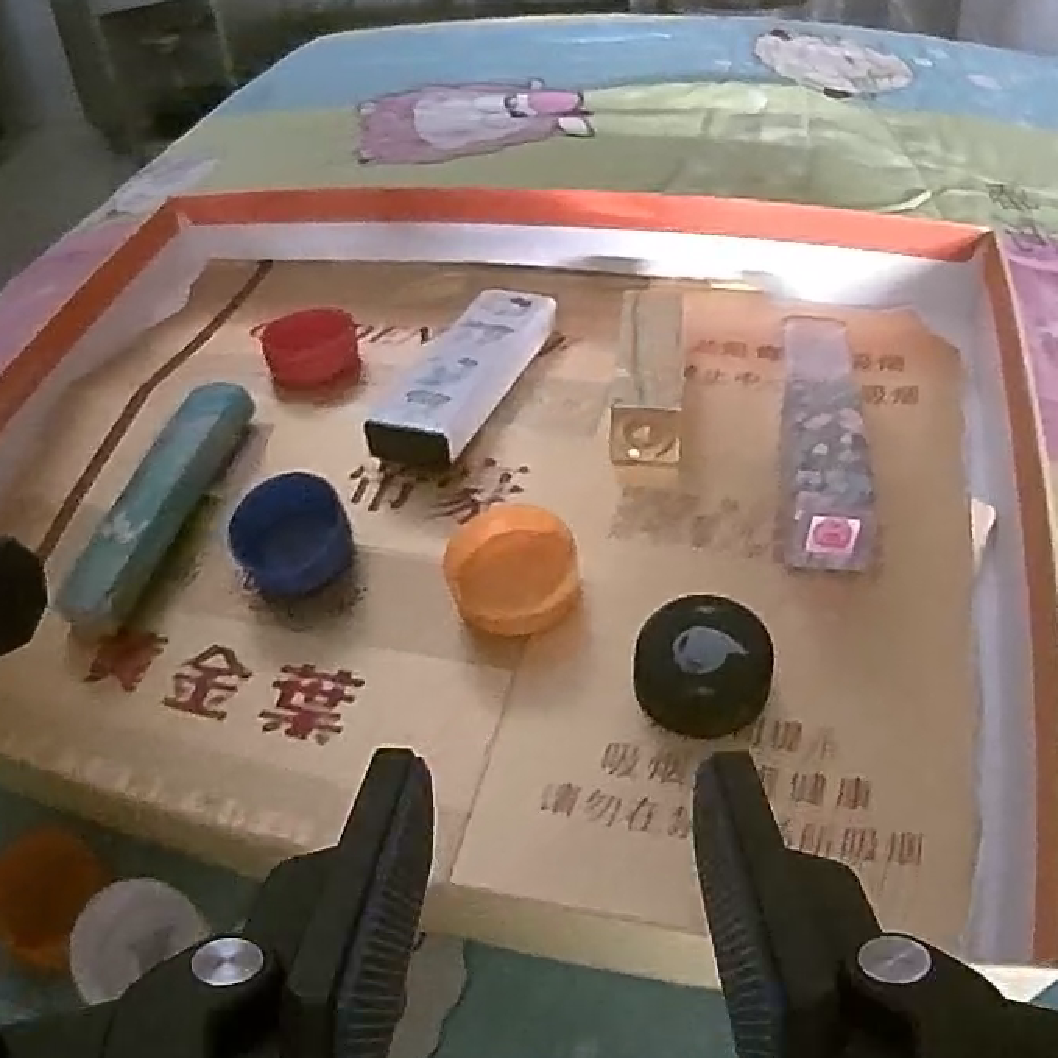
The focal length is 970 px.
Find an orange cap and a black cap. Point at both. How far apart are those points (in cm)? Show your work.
Orange cap: pixel (513, 561), depth ≈ 21.7 cm
Black cap: pixel (705, 659), depth ≈ 19.5 cm
Difference across the image ≈ 4.5 cm
Depth difference = 21.7 - 19.5 = 2.2 cm
Total distance = sqrt(difference across the image^2 + depth difference^2) = sqrt(4.5^2 + 2.2^2) = 5.0 cm
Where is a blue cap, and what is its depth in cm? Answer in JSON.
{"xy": [289, 533], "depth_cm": 22.9}
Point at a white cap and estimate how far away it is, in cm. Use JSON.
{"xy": [133, 927], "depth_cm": 16.5}
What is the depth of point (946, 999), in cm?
7.0
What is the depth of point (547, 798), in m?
0.191
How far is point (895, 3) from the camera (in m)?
1.095
